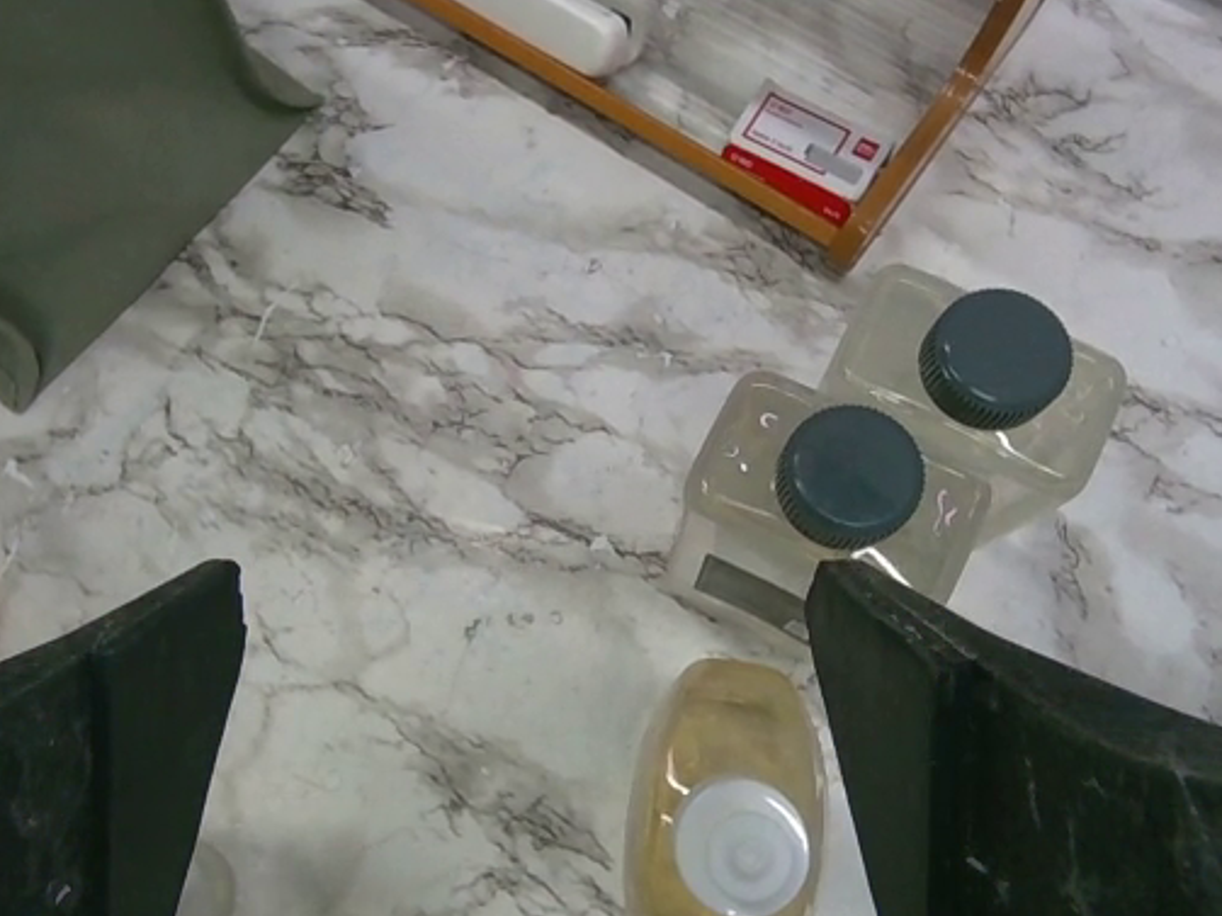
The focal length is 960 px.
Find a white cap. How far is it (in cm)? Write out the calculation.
Location: (742, 841)
Opposite edges: (676, 849), (810, 849)
Apparent size = 810 - 676 = 134 px
Real size: about 2.9 cm
Distance = focal length * real size / apparent size = 960 * 2.9 / 134 = 20.8 cm
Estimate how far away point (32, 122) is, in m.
0.370
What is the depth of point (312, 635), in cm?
41.4
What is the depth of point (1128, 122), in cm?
46.0
